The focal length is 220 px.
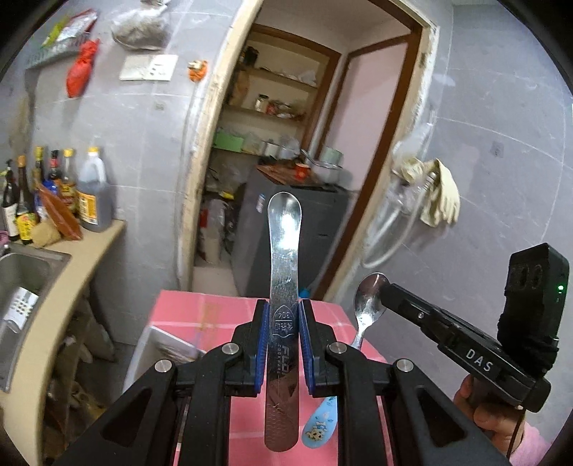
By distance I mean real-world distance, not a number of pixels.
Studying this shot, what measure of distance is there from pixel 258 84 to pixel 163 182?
1.57 metres

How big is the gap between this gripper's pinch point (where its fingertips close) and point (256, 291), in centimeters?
129.8

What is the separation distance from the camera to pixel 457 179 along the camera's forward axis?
58.6cm

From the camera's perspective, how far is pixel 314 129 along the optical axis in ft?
5.59

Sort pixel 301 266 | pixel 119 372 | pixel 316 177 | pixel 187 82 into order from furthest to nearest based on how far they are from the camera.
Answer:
pixel 301 266 → pixel 316 177 → pixel 119 372 → pixel 187 82

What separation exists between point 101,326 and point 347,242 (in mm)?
1239

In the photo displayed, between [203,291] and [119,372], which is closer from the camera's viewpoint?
[119,372]

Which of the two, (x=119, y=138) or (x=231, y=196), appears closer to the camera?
(x=119, y=138)

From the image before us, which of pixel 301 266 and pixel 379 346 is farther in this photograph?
pixel 301 266

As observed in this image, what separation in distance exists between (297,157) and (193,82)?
101.4 centimetres

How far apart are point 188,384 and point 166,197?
67.5 cm

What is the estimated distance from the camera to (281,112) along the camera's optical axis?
1667 mm

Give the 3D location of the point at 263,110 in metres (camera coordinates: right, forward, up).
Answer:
(-0.170, 1.605, 1.186)

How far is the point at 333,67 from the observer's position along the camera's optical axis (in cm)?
141.0

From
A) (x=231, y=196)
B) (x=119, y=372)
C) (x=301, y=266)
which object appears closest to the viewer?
(x=119, y=372)

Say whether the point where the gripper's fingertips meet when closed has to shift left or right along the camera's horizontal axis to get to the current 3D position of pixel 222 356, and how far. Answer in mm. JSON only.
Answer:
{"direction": "left", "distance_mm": 23}

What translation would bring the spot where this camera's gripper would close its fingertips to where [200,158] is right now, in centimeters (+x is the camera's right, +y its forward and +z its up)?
(-24.8, 46.5, 30.9)

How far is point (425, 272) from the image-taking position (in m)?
0.71

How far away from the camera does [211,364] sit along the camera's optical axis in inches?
2.77

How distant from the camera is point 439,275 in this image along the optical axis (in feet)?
2.14

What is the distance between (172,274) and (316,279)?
0.98 meters

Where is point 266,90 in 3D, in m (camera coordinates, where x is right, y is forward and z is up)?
(-0.145, 1.579, 1.402)

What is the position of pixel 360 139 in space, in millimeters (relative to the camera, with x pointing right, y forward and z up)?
(489, 1213, 694)

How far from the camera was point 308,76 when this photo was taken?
148.6 cm

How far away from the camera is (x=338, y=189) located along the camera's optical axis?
1.27 meters

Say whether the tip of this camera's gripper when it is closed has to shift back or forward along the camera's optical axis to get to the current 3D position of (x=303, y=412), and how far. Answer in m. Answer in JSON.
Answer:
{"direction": "forward", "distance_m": 0.165}

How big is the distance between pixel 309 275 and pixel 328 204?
0.50 meters
